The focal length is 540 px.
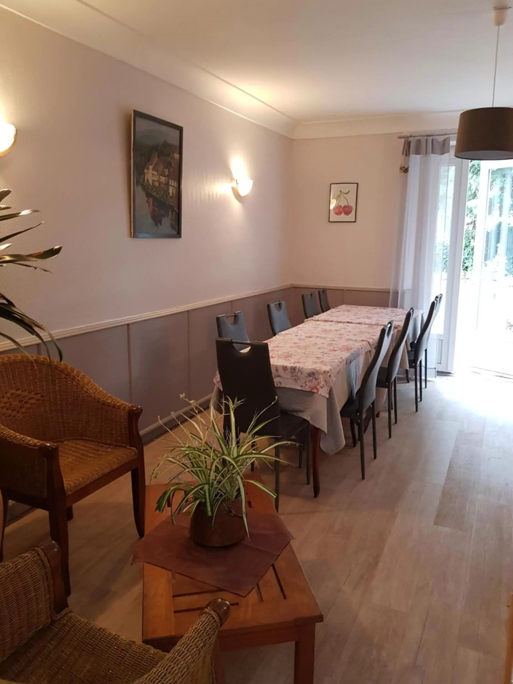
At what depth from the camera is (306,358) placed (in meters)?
3.11

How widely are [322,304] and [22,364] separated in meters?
3.56

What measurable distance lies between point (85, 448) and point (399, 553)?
61.0 inches

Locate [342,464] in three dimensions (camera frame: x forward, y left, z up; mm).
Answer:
(3465, -558, -789)

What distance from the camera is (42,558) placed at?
1336 mm

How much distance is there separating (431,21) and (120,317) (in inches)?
98.4

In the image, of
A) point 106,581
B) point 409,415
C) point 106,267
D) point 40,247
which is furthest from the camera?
point 409,415

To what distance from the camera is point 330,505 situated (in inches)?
116

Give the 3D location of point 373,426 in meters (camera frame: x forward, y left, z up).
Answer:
(3.60, -0.78, -0.57)

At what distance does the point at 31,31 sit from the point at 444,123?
389 centimetres

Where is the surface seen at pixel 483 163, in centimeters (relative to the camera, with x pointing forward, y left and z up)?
(536, -227, 178)

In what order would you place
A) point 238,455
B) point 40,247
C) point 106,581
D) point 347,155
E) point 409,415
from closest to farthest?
1. point 238,455
2. point 106,581
3. point 40,247
4. point 409,415
5. point 347,155

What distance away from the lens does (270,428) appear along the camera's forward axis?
9.14 feet

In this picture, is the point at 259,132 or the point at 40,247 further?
the point at 259,132

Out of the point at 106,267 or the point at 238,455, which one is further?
the point at 106,267

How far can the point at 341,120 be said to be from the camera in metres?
5.52

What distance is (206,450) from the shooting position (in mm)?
1720

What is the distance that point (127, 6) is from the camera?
9.30 feet

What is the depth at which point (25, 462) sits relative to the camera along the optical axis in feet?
6.91

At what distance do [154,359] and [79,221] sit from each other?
3.74ft

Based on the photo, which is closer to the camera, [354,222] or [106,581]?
[106,581]

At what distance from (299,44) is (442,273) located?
291 cm

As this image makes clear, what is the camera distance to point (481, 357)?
19.4 ft
